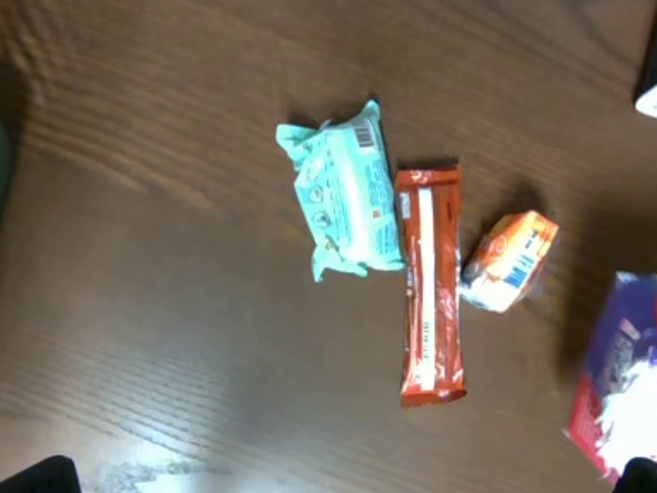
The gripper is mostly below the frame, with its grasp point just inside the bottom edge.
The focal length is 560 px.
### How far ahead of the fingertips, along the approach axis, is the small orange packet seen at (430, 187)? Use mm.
333

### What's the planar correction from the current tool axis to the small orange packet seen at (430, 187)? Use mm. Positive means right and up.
+64, -40

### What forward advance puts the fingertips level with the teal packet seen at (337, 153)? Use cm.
31.7

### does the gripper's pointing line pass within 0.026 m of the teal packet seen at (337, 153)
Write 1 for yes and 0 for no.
1

